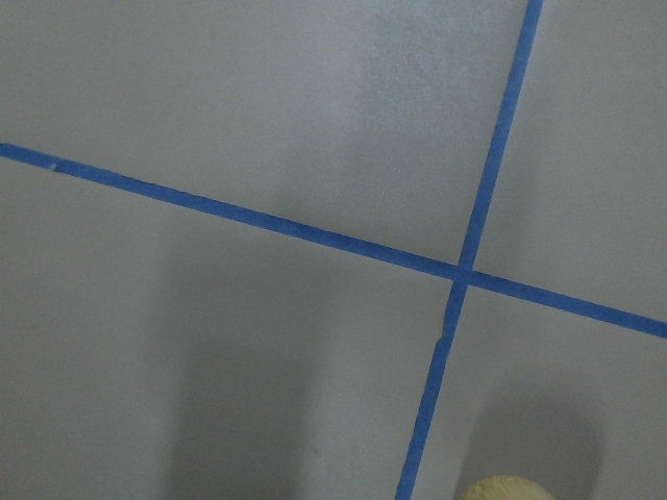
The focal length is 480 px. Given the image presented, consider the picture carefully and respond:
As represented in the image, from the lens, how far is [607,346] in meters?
0.314

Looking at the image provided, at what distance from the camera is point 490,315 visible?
31.7 cm

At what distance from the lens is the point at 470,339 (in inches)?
12.46

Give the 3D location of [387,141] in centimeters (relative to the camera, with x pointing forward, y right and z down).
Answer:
(32.4, 3.5, -7.2)

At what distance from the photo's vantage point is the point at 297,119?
0.326 meters

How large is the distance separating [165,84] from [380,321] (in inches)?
8.55

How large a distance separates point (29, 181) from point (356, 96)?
0.230m

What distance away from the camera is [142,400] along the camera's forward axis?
12.59 inches

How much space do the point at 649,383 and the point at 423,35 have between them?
27.4 cm

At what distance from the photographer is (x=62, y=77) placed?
33.1 cm

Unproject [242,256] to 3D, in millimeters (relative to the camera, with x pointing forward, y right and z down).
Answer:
(323, -62, 6)

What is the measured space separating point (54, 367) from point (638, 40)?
0.449m

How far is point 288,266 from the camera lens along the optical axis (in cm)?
32.2

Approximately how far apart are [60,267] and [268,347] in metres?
0.151

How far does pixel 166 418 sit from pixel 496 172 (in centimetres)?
27.3

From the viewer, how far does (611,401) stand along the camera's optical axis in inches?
12.31

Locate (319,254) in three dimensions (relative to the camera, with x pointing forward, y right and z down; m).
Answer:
(0.321, -0.010, 0.004)

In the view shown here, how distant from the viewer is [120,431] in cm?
31.9
